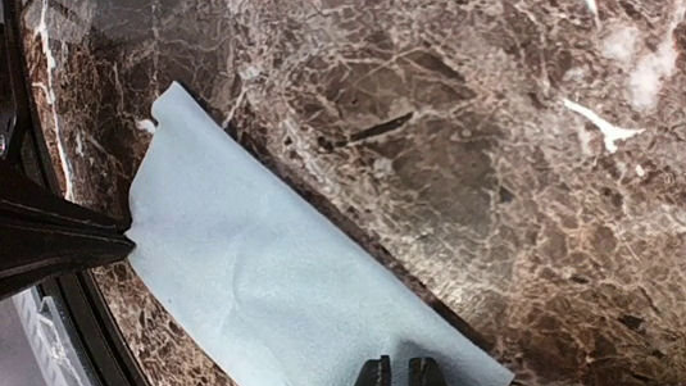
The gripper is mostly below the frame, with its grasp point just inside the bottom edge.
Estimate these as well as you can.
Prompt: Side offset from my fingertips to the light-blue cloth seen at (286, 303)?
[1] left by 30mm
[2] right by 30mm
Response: [1] left by 30mm

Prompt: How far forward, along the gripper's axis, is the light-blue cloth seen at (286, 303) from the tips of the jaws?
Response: 20mm

